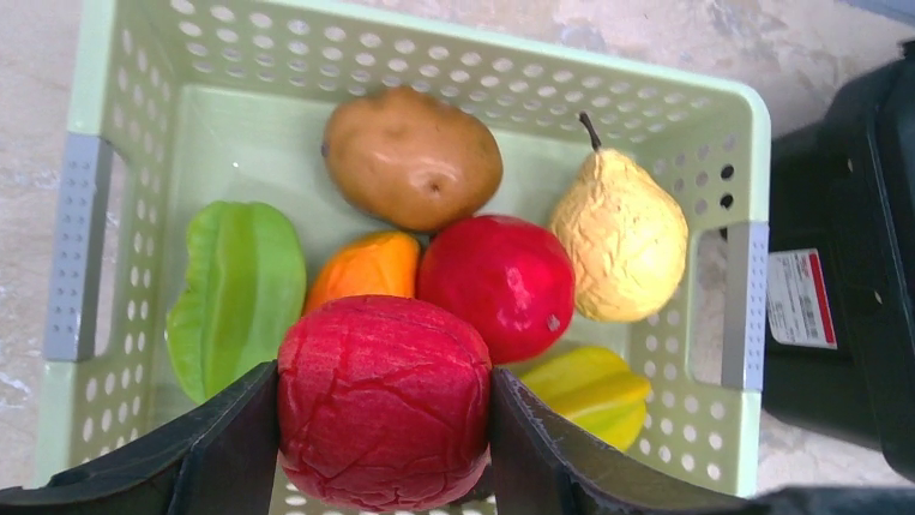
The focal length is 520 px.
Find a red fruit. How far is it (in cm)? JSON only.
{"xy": [383, 359], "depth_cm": 12.2}
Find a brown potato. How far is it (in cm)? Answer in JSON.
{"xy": [411, 155], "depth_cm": 23.6}
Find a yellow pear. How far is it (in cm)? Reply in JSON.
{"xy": [620, 227], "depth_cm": 24.4}
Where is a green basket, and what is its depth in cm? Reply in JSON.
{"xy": [214, 81], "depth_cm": 25.8}
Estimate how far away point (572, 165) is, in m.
0.309
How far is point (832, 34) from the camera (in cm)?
36.1
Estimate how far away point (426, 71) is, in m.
0.240
